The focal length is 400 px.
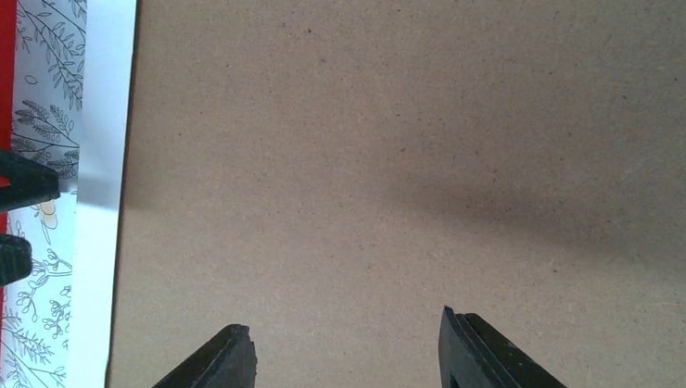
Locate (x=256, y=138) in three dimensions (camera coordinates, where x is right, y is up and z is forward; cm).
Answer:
(-3.3, 2.1, 15.4)

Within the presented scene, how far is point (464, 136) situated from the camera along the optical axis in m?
0.131

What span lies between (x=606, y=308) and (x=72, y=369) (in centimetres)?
24.5

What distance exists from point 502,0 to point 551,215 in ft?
0.223

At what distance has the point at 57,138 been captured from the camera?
190 mm

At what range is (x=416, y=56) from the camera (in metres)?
0.132

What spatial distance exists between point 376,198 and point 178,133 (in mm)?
87

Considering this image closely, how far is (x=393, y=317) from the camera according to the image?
0.476ft

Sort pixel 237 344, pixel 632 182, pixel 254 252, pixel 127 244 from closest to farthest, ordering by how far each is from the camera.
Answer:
pixel 237 344 → pixel 632 182 → pixel 254 252 → pixel 127 244

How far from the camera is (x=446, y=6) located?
12.8cm

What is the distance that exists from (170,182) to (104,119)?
0.045 meters

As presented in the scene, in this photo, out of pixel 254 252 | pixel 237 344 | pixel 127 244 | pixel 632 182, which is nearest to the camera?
pixel 237 344

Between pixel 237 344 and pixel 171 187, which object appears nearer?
pixel 237 344

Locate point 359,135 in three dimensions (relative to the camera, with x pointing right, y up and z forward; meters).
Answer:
(0.006, 0.020, 0.141)

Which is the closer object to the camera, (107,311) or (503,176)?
(503,176)

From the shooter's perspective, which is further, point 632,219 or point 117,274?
point 117,274

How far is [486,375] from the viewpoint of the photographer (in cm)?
6.8

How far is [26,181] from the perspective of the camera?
0.590ft

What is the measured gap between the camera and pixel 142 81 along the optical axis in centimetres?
16.7

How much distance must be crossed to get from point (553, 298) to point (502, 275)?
0.017 m

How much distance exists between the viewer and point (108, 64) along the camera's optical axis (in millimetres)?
175

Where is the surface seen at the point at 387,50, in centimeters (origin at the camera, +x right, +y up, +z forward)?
(1.5, 4.8, 13.5)

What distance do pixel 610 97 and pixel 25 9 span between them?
24.6 centimetres
